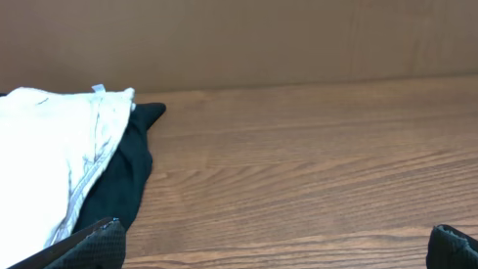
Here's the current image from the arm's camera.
(1) Forward gap along the gripper's axis between gripper tips and the shorts @ (23, 156)? [inches]
Solution: About 8.1 inches.
(2) How far left or right should I steer the arm to line up with the shorts @ (23, 156)? [inches]
Solution: Left: 10.4 inches.
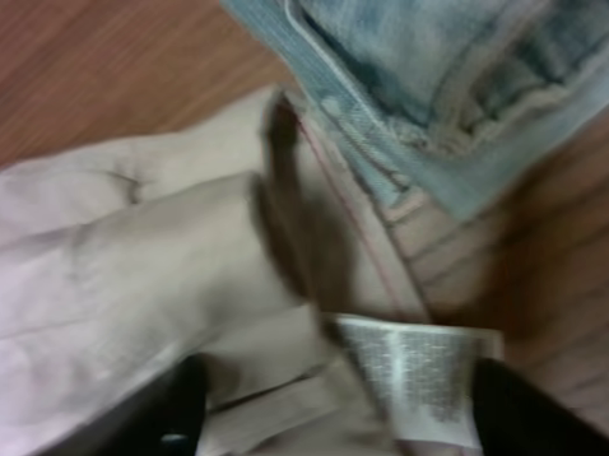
(3) Forward gap along the gripper's axis between gripper tips and the white label @ (424, 370)? [inches]
Solution: About 0.5 inches.
(4) How far left or right should I steer the arm to line up with the bunched waistband @ (125, 266)? [inches]
Solution: Left: 2.1 inches.
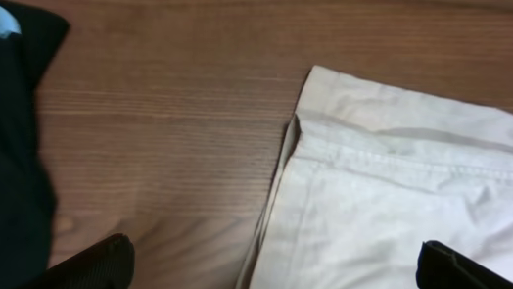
(5) Forward gap along the gripper's axis between gripper tips and the shorts @ (424, 207)? [inches]
Solution: About 6.9 inches.
(6) How far left or right should I steer the arm to line up with the shorts @ (424, 207)? [inches]
Solution: Right: 5.6 inches.
